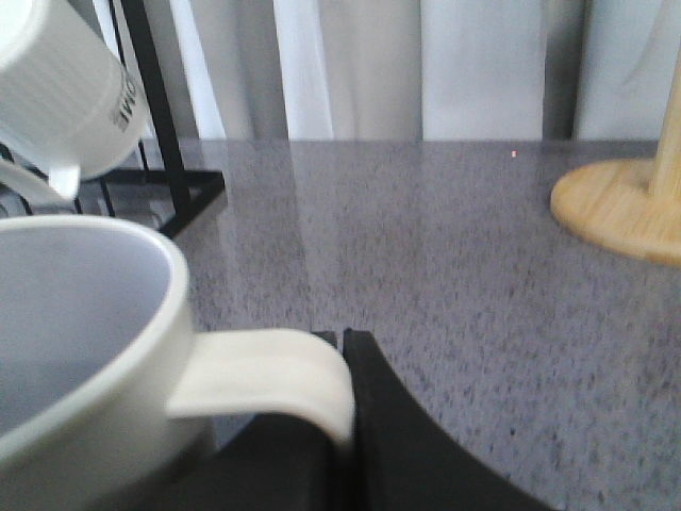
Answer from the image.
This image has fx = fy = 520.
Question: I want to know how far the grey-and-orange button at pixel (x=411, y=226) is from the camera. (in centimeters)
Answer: The camera can't see the grey-and-orange button from here.

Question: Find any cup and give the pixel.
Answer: (x=86, y=309)

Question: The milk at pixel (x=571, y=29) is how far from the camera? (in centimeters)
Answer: I can't see the milk here.

